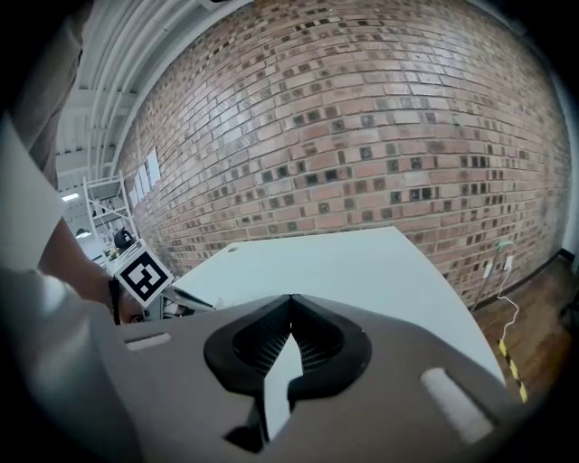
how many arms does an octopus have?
eight
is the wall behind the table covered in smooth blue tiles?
no, it's brick
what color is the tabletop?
white
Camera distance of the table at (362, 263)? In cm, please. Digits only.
31.3
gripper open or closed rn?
looks closed
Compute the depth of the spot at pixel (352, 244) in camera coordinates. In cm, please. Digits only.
42.0
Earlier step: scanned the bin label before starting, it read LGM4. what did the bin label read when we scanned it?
The bin label read LGM4.
